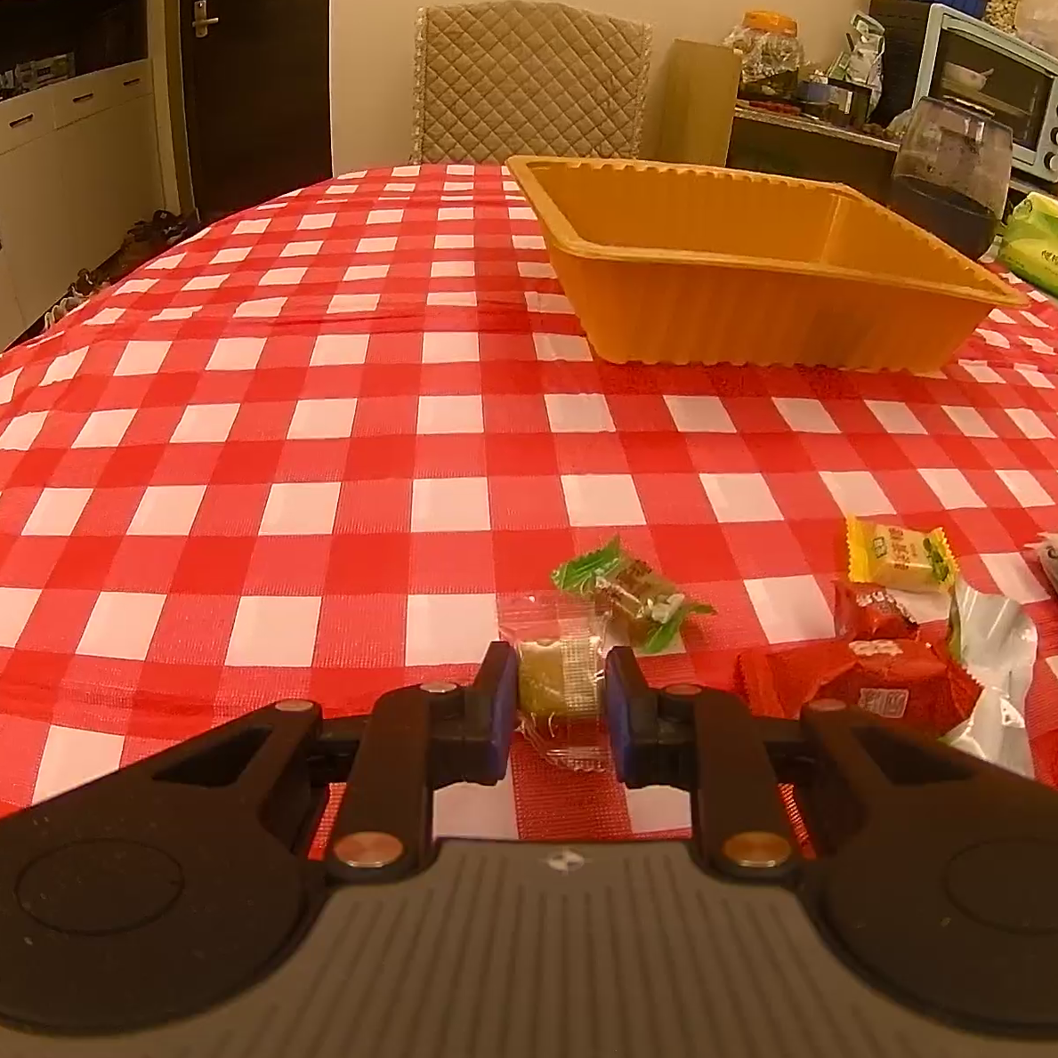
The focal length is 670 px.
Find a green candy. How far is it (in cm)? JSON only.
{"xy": [626, 594], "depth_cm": 19.2}
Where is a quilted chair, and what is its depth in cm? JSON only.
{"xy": [533, 83], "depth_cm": 104.5}
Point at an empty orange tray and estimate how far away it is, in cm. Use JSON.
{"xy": [760, 327], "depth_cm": 30.5}
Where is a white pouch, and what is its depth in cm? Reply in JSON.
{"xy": [996, 648], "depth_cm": 17.3}
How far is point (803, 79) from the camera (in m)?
1.054
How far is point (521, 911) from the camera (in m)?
0.051
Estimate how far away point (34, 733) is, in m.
0.142
